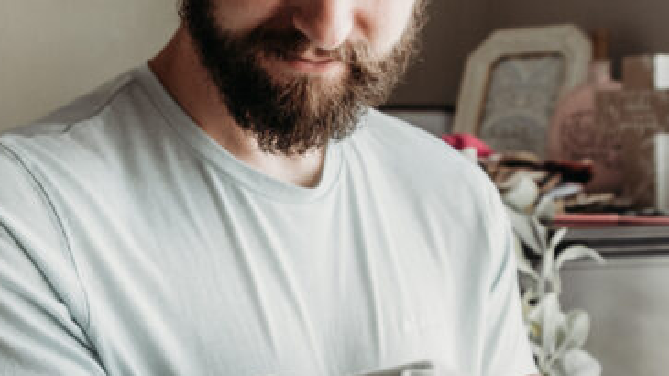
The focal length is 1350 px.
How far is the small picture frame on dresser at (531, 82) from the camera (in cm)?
233.8
